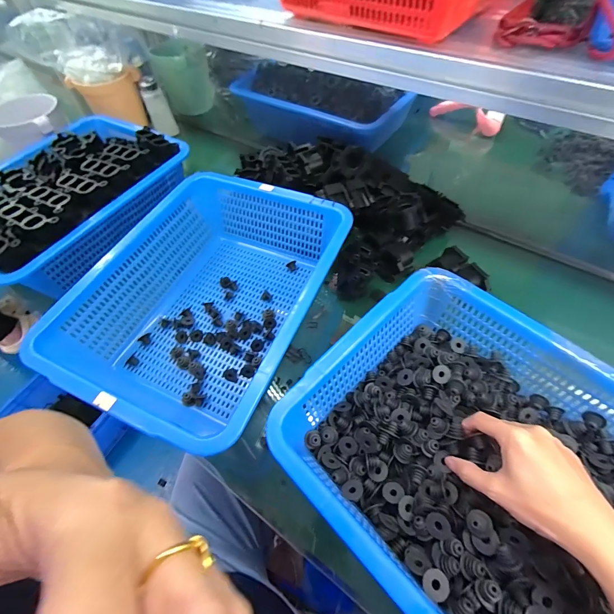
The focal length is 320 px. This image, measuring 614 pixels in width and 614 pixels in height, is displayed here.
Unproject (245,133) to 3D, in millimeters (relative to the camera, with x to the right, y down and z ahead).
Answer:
(-193, -545, 1010)

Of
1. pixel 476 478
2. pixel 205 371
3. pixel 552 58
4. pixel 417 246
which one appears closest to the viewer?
pixel 476 478

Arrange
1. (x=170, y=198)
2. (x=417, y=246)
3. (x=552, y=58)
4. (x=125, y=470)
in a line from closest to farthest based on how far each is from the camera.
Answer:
(x=552, y=58)
(x=170, y=198)
(x=417, y=246)
(x=125, y=470)

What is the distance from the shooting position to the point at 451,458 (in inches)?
12.86

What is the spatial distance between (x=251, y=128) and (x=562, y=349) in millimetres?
999

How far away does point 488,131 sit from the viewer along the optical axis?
77.5 centimetres

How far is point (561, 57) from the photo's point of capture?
339mm

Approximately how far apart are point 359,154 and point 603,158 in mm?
538

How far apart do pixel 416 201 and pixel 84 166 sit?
0.558 m

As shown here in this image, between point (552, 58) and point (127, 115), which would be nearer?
point (552, 58)

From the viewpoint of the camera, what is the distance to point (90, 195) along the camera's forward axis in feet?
1.705

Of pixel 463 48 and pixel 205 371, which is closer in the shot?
pixel 463 48

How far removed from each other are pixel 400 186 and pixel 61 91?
2.884ft

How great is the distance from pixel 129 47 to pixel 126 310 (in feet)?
2.073

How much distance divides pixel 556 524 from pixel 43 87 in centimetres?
118.7

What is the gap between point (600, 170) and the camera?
657 millimetres

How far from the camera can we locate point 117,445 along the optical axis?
110.7cm

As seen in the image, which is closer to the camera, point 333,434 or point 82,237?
point 333,434

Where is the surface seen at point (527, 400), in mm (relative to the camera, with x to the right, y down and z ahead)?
(271, 115, 395)

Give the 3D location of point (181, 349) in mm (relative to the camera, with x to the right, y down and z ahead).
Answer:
(-196, 67, 500)

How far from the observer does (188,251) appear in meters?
0.581

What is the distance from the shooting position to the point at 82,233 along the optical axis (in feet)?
1.658

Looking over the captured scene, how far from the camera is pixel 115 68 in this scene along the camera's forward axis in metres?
0.684
